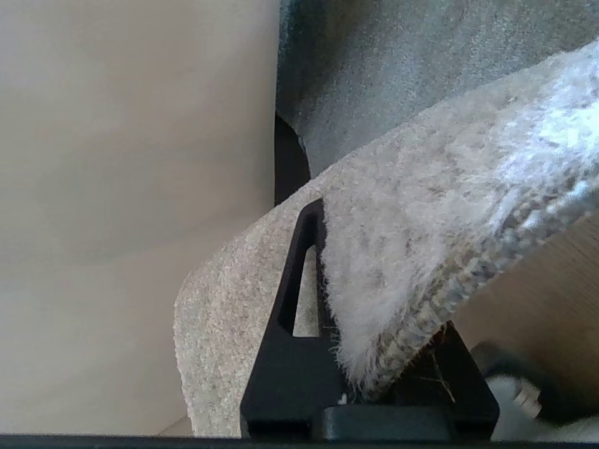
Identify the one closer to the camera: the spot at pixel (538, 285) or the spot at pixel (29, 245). The spot at pixel (29, 245)
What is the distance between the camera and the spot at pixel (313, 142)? Around 21.0 in
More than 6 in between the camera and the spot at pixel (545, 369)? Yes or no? Yes
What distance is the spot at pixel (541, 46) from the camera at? Around 9.6 in
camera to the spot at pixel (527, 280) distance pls Around 12.8 in
